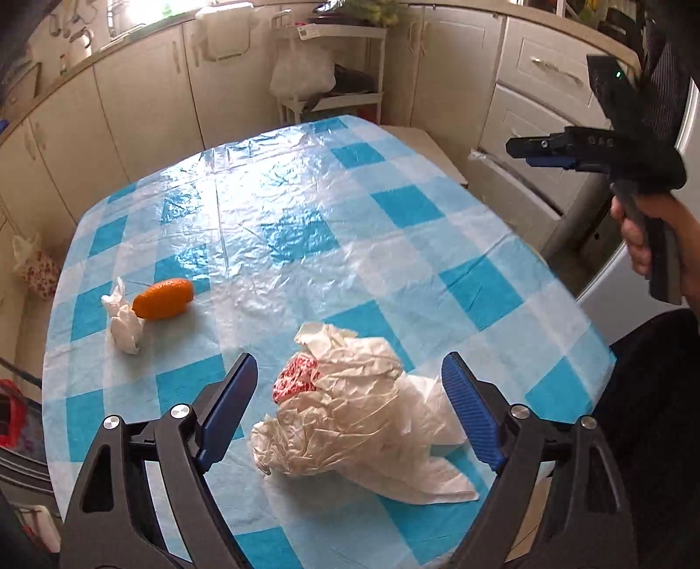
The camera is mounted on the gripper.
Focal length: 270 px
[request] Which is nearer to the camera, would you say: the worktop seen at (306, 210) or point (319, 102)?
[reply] worktop seen at (306, 210)
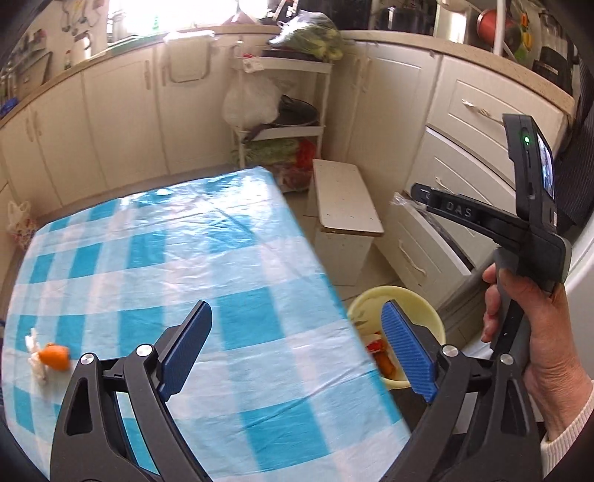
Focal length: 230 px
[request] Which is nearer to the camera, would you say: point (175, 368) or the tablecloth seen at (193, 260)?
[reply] point (175, 368)
